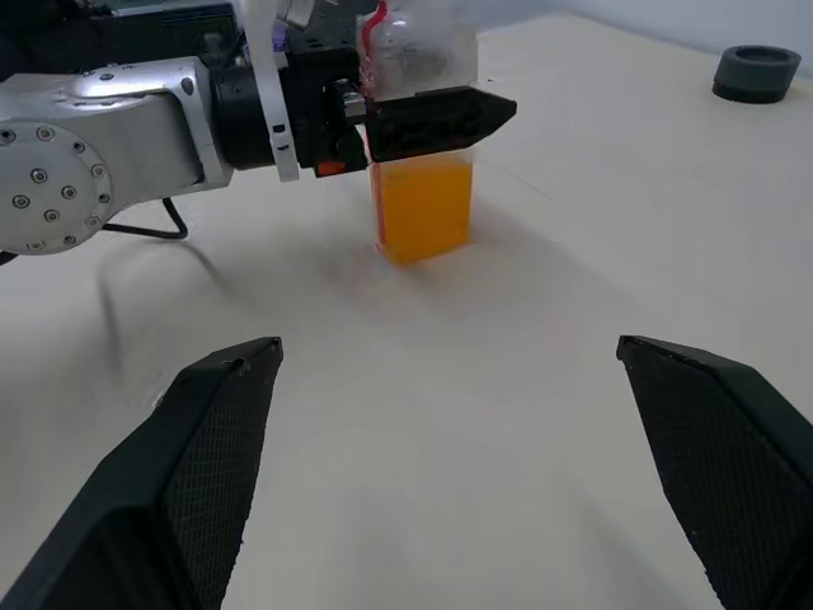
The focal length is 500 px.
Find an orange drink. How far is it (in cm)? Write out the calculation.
Position in the image: (424, 203)
Opposite edges: (376, 214), (471, 202)
Apparent size = √((471 - 376)² + (214 - 202)²) = 96 px
True size ≈ 6.1 cm
Distance from the camera = focal length · true size / apparent size = 500 · 6.1 / 96 = 31.8 cm
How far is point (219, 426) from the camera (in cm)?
7.1
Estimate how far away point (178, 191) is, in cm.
25.0
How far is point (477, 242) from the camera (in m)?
0.333
